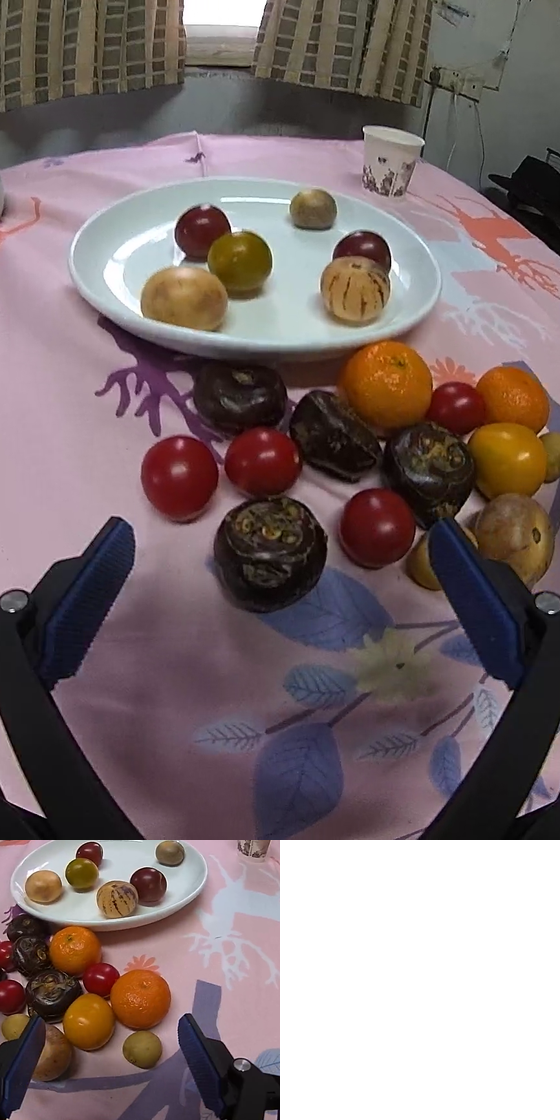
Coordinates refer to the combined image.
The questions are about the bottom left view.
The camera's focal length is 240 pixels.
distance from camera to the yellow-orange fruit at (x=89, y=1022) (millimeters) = 156
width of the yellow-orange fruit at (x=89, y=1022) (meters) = 0.039
